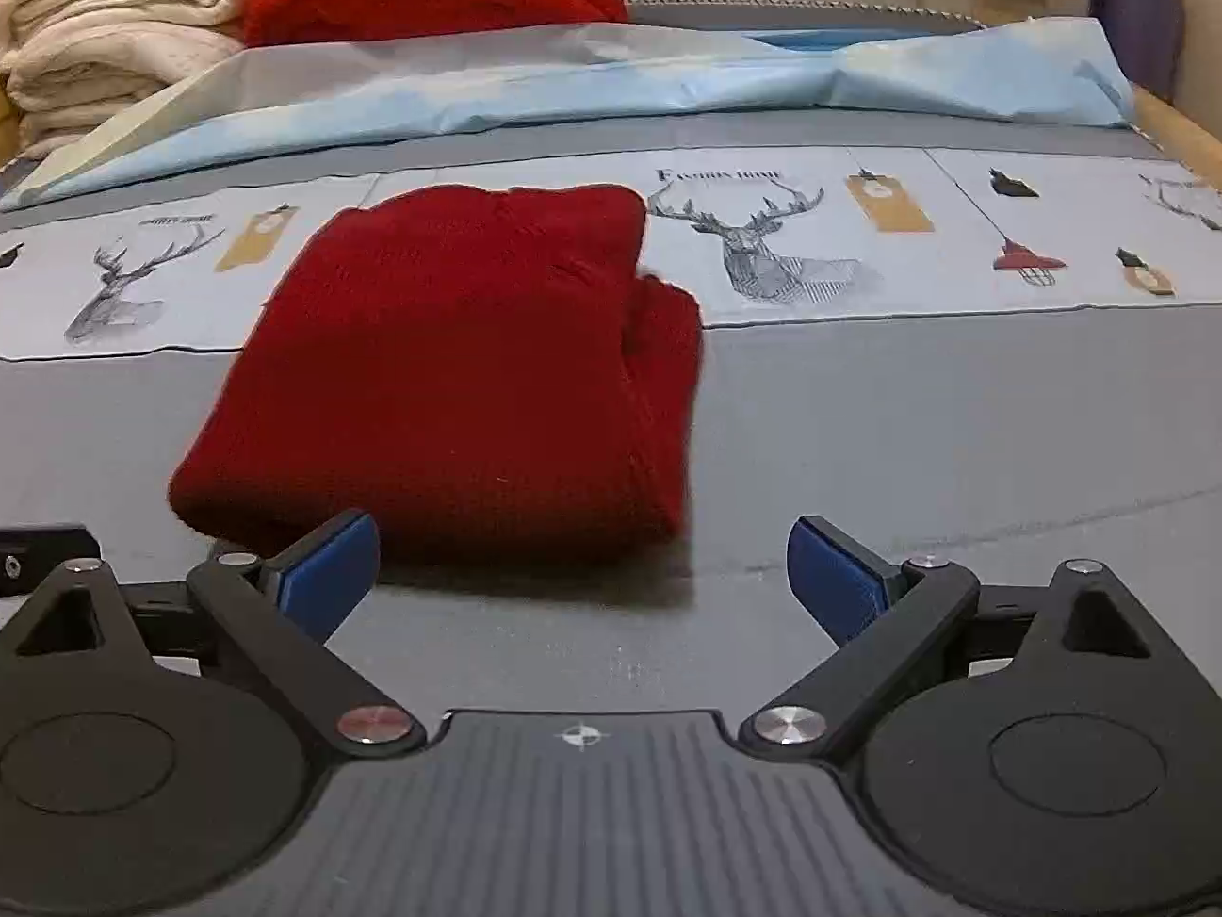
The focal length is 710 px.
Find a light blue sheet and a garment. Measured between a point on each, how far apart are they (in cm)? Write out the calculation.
Light blue sheet: pixel (1038, 68), depth: about 83.4 cm
Garment: pixel (467, 366), depth: about 34.8 cm
Difference in the image plane: about 85.5 cm
Depth difference = 83.4 - 34.8 = 48.6 cm
Total distance = sqrt(difference in the image plane^2 + depth difference^2) = sqrt(85.5^2 + 48.6^2) = 98.3 cm
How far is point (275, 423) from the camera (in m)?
0.34
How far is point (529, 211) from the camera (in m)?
0.47
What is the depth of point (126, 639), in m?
0.06
